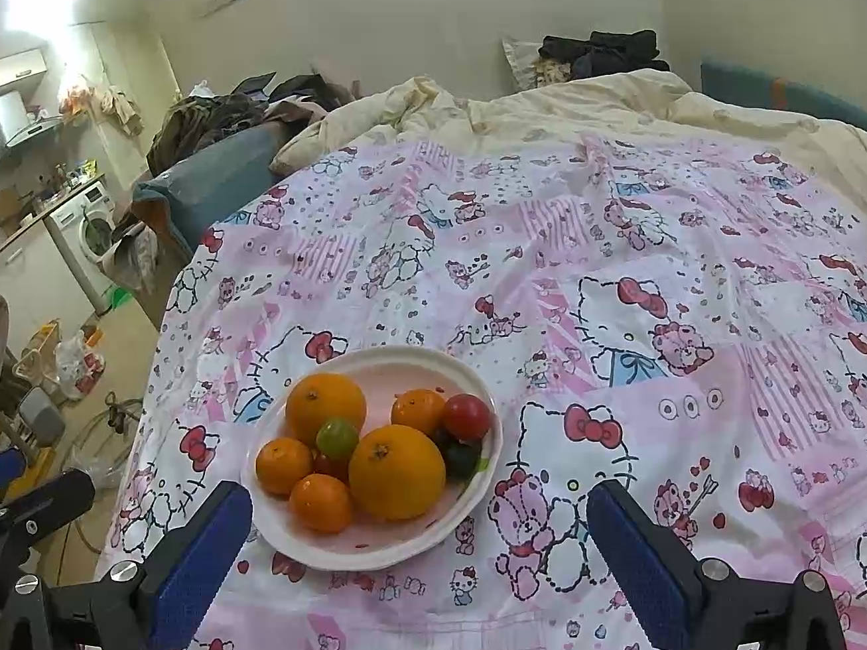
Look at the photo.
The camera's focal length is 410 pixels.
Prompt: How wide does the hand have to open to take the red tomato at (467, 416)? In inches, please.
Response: 1.4 in

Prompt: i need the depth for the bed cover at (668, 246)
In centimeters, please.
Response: 37.5 cm

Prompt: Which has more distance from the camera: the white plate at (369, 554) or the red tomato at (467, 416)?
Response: the red tomato

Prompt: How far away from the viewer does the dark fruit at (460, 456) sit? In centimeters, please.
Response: 26.5 cm

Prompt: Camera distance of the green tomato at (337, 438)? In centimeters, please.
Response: 26.9 cm

